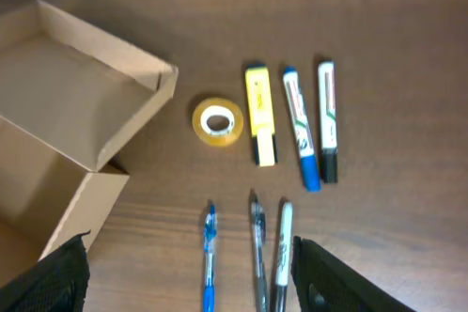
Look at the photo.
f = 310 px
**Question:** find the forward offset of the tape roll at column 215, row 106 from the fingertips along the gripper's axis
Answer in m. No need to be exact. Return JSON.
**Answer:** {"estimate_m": 0.26}

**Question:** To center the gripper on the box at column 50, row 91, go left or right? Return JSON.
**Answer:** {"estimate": "left"}

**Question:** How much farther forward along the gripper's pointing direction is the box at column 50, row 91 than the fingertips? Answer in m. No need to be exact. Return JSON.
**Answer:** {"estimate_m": 0.24}

